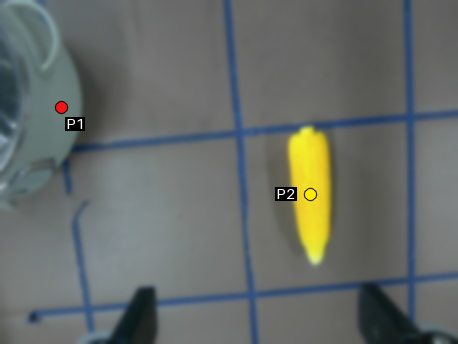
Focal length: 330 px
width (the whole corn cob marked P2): 49 mm.
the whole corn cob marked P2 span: 187 mm.
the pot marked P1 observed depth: 368 mm.
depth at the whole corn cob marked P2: 426 mm.
